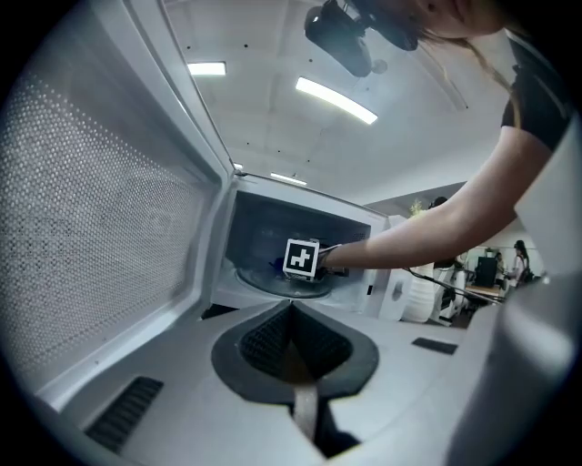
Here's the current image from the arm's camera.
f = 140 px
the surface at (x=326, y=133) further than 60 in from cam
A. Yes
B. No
A. Yes
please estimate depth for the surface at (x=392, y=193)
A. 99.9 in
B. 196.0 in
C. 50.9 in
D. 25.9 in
A. 99.9 in
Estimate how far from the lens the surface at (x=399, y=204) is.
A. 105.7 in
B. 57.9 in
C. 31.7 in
A. 105.7 in
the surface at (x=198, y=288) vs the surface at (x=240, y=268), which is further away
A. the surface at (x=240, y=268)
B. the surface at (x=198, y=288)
A. the surface at (x=240, y=268)
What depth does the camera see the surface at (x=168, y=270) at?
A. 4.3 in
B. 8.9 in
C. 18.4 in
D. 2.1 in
A. 4.3 in
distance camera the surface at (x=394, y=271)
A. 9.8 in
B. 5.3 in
A. 9.8 in
